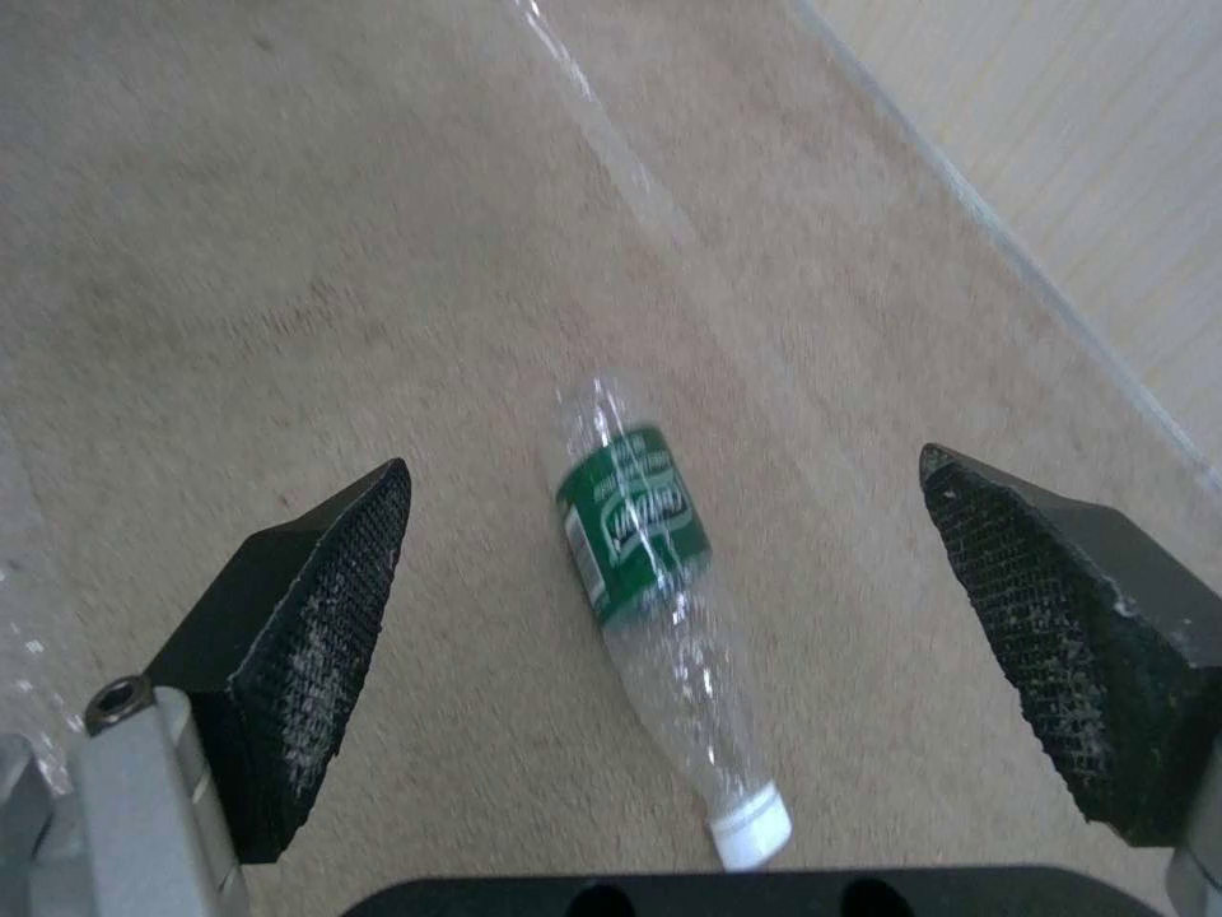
Input: How far is the green label from me, looking through this camera in cm? No need to be exact.
Output: Depth: 26 cm.
Input: Am I right that the green label is wider than 4 cm? Answer yes or no.
Output: yes
